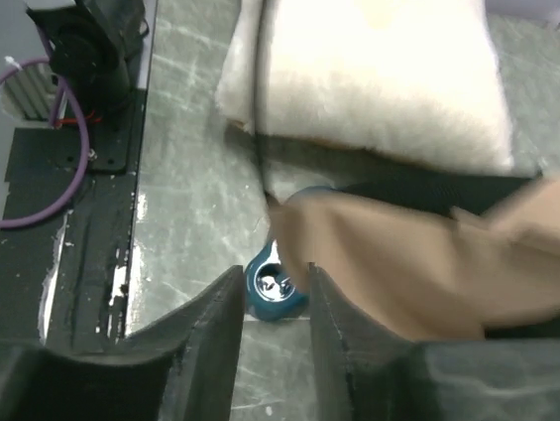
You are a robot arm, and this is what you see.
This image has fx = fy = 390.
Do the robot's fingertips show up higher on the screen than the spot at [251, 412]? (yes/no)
Yes

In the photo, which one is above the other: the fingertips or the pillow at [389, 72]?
The pillow at [389, 72]

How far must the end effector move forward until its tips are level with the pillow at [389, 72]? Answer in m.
0.302

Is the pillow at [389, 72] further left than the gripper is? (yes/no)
No

